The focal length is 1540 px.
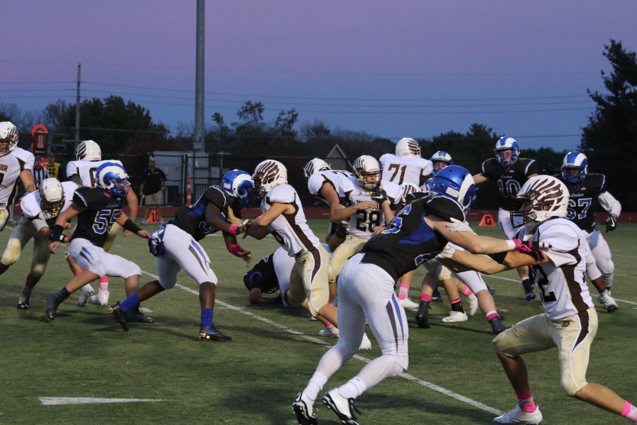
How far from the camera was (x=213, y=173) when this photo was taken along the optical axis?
2329 inches

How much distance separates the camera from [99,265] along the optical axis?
49.8 feet

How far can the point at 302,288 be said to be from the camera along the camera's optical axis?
14.7 metres

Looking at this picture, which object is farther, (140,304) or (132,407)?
(140,304)

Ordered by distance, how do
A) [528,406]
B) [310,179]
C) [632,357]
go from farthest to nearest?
[310,179], [632,357], [528,406]

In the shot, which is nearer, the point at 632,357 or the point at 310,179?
the point at 632,357

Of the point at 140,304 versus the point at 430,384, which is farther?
the point at 140,304

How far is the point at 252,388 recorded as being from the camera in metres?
11.0

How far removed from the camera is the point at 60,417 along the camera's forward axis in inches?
371

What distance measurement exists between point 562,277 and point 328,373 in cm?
152

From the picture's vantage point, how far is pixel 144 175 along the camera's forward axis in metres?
43.8

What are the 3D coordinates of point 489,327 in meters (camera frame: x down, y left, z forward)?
(1.19, -1.78, 16.05)

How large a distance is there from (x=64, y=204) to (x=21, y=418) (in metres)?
7.86

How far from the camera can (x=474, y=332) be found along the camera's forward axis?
15531 mm

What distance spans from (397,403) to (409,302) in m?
7.85

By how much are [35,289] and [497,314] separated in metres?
7.49

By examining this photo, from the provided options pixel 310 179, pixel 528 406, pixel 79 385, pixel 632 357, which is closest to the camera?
pixel 528 406

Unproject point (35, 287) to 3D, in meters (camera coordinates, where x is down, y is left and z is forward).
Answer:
(0.98, 3.73, 20.36)

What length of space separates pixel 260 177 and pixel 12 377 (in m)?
3.34

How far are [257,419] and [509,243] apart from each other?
1.94m

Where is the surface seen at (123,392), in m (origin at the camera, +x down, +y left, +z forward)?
(1.24, 1.35, 10.68)

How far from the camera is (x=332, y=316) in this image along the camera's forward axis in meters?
13.4

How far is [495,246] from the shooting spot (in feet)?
29.1
